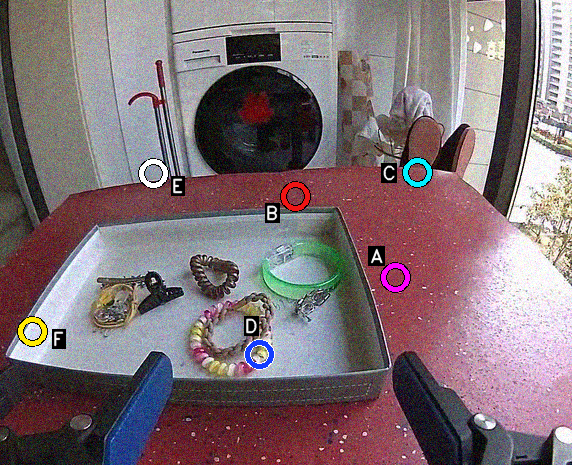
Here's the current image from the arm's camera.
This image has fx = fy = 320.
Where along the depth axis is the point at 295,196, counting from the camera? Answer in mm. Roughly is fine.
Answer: 454 mm
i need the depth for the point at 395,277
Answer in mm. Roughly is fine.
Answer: 296 mm
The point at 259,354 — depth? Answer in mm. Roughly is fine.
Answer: 211 mm
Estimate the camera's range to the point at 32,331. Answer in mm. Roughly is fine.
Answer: 206 mm
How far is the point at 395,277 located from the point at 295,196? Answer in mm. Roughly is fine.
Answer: 206 mm
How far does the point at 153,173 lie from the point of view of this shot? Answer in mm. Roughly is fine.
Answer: 1262 mm
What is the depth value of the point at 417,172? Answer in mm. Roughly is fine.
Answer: 536 mm
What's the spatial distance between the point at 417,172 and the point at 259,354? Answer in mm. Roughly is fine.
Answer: 457 mm
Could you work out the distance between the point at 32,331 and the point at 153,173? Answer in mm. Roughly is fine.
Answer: 1160 mm
